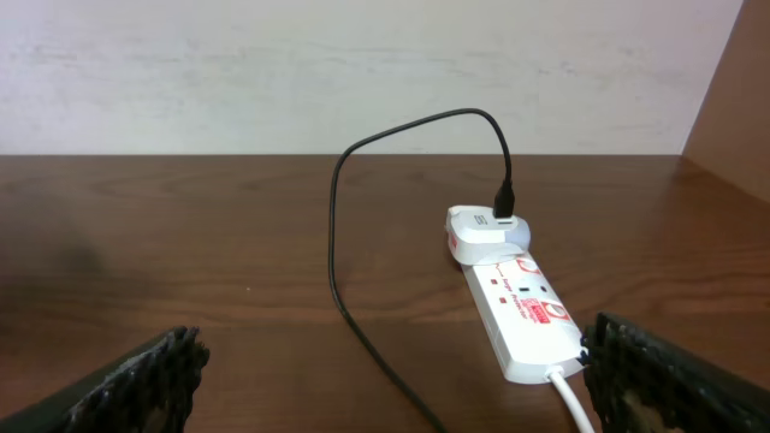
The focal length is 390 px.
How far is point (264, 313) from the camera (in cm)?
32.3
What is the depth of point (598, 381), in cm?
8.5
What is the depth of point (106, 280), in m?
0.35
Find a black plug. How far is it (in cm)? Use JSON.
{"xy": [503, 199], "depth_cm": 34.4}
